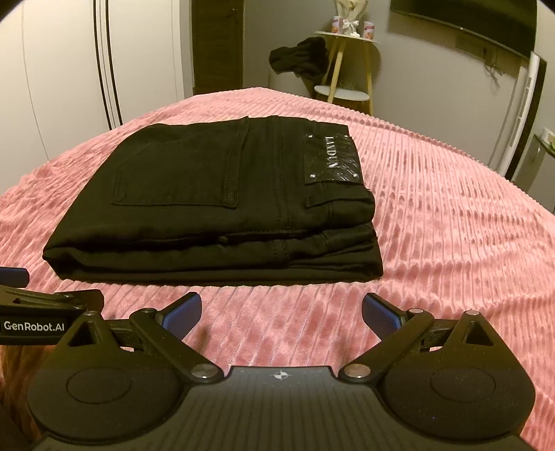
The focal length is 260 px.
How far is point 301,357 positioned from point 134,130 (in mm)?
505

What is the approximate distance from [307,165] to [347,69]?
1837 mm

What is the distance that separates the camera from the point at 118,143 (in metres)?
0.38

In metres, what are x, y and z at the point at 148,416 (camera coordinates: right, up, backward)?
(-0.028, -0.037, -0.038)

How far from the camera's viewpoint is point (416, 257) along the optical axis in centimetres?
22.1

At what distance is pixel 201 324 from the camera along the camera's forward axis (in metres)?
0.17

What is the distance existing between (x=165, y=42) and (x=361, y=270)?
1.48 metres

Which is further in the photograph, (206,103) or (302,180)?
(206,103)

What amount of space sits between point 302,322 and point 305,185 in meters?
0.11

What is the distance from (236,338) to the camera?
0.17 metres

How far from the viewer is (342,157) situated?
23.0 centimetres

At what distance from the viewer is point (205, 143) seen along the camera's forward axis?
0.25 m

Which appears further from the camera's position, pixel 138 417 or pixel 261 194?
pixel 261 194

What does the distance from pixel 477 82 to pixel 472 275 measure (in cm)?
173.7

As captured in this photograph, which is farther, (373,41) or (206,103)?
(373,41)

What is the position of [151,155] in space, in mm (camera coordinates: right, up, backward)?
(-148, 91, -252)

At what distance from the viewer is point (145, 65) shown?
3.213ft

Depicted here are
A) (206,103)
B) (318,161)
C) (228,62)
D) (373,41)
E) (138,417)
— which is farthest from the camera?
(228,62)

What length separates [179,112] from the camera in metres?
0.48

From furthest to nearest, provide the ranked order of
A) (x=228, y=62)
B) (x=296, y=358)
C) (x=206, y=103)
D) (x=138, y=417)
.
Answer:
(x=228, y=62) → (x=206, y=103) → (x=296, y=358) → (x=138, y=417)

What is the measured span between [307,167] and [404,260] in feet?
0.40

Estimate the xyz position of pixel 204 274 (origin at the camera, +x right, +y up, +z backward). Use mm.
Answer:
(-63, -30, -198)

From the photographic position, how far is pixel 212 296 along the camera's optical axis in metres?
0.19
